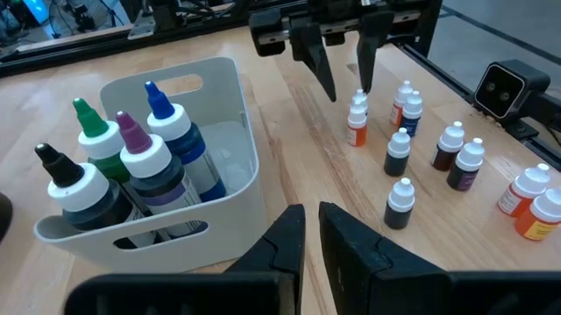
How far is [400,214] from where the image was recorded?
20.9 centimetres

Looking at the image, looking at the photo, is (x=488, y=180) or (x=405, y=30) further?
(x=405, y=30)

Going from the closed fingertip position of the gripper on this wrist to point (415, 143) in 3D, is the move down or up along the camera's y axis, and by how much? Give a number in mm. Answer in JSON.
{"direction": "up", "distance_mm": 37}

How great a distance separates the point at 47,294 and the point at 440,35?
9.034 ft

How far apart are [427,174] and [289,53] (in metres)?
0.30

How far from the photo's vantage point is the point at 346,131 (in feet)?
1.03

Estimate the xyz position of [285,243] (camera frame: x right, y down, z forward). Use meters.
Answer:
(0.001, 0.021, 0.071)

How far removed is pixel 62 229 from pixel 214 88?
0.20m

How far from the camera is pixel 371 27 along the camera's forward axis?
0.28 m

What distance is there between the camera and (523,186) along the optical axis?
199 millimetres

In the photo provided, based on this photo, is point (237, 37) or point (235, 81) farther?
point (237, 37)

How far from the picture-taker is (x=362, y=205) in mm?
244

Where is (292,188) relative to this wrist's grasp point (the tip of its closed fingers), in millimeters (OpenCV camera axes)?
(-1, 7, 156)

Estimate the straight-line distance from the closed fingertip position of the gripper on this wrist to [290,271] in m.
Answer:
0.05

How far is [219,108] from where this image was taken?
0.33m

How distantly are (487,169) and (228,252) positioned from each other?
238 millimetres

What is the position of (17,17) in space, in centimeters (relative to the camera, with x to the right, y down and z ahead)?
(-318.5, -173.1, 340.0)

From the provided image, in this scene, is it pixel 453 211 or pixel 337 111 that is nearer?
pixel 453 211

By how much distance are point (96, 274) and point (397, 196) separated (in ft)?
0.80

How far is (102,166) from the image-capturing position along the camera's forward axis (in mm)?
190

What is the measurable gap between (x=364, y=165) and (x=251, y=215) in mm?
137

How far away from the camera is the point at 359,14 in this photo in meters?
0.29

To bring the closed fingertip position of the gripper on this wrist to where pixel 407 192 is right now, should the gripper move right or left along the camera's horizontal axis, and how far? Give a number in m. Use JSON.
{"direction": "right", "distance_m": 0.077}

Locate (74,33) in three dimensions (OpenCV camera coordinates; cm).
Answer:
(-194.7, -118.7, 262.3)

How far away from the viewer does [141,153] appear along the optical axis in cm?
17.3

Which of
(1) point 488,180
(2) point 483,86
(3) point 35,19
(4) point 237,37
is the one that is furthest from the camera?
(3) point 35,19

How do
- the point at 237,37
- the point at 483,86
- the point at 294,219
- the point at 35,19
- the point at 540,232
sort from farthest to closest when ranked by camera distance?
1. the point at 35,19
2. the point at 237,37
3. the point at 483,86
4. the point at 540,232
5. the point at 294,219
